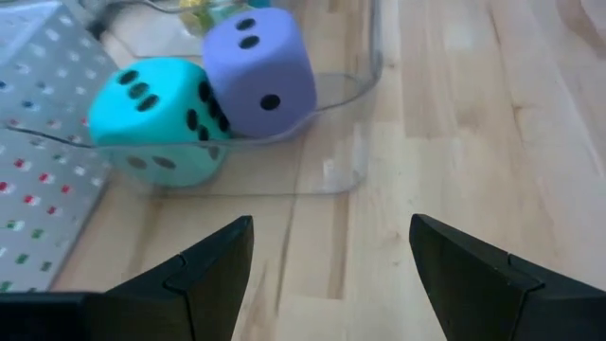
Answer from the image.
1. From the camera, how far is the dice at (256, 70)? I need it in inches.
8.9
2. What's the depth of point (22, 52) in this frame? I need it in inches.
8.9
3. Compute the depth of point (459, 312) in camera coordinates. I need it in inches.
3.0
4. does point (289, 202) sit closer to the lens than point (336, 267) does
No.
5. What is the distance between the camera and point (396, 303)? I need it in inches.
7.6
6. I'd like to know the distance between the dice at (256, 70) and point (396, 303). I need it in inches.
7.4
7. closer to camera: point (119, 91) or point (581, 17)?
point (119, 91)
